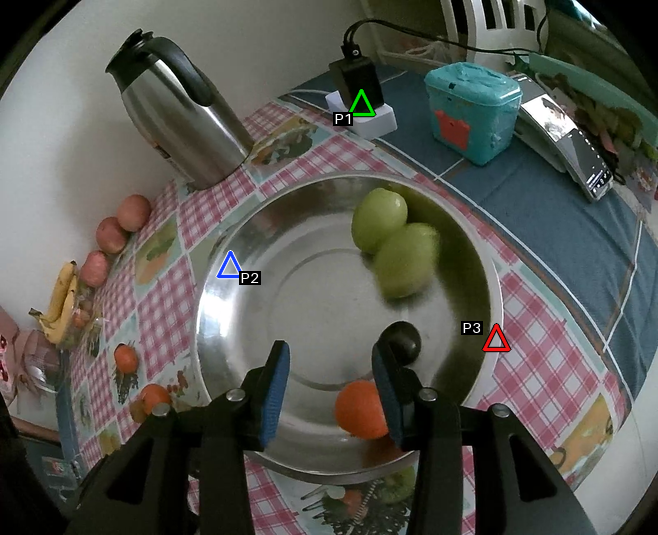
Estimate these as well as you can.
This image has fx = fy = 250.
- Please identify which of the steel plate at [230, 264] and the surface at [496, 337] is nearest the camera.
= surface at [496, 337]
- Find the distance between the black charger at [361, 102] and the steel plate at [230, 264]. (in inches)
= 8.7
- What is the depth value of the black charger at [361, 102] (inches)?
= 8.8
